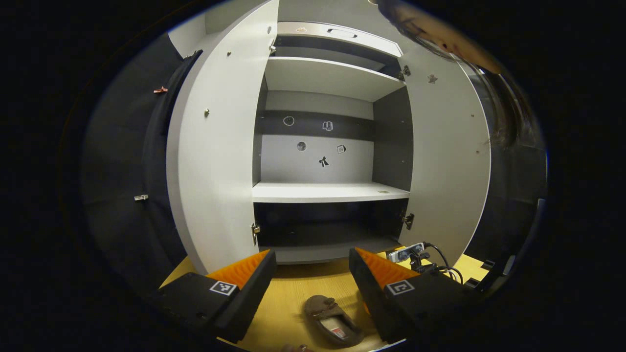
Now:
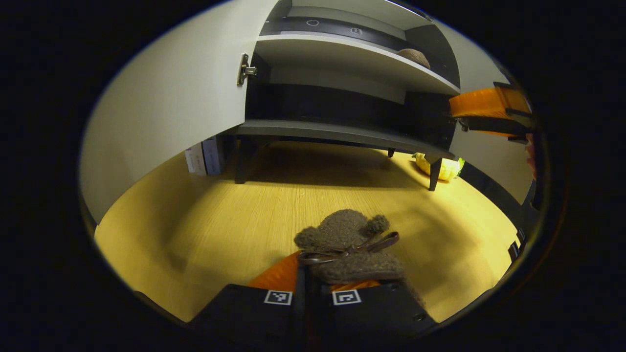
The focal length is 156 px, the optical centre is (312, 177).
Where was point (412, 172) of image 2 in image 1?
hidden
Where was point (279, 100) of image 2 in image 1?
[270, 210]
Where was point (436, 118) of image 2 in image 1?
[392, 215]
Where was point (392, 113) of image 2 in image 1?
[360, 207]
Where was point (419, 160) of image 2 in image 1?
hidden
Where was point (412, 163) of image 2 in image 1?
hidden
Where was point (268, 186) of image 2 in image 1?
[277, 283]
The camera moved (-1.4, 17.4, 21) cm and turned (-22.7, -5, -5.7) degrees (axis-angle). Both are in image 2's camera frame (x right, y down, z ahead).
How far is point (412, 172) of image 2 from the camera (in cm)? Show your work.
Same point in image 1: hidden, so can't triangulate
Estimated depth ≈ 44.8 cm
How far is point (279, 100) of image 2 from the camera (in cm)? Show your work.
Same point in image 1: (270, 210)
Lens distortion: too large to triangulate
Estimated depth ≈ 45.7 cm
